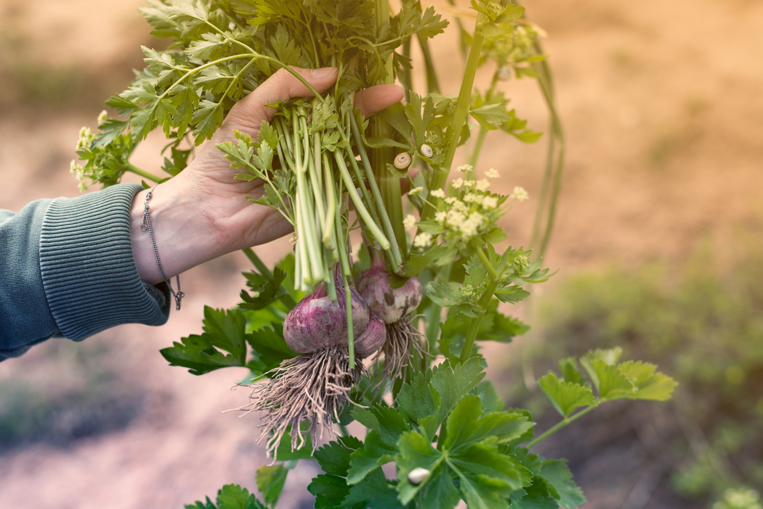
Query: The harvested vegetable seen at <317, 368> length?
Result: Roughly 9.0cm
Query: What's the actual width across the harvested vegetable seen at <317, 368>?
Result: Roughly 4.1cm
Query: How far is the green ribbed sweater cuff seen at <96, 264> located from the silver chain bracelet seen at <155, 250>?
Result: Roughly 3.4cm
